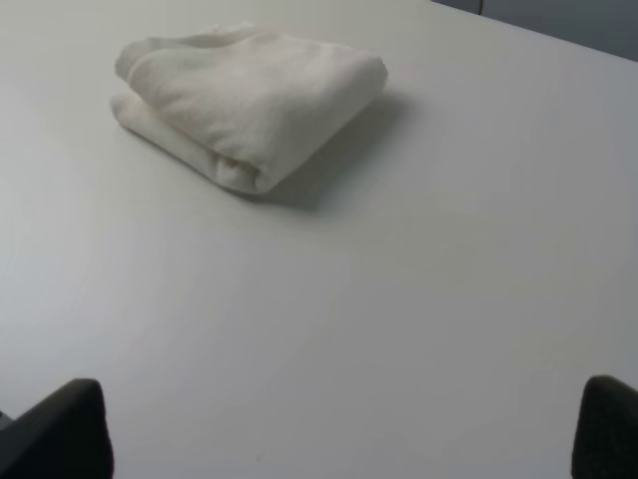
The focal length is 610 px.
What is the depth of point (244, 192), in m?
0.508
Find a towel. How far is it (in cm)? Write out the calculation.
Location: (242, 100)
Endpoints: (123, 79), (339, 129)
Apparent span = √((339 - 123)² + (129 - 79)²) = 222 px
Actual span ≈ 18.6 cm
Depth = focal length · actual span / apparent span = 610 · 18.6 / 222 = 51.1 cm
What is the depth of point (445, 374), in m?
0.415
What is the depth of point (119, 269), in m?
0.473
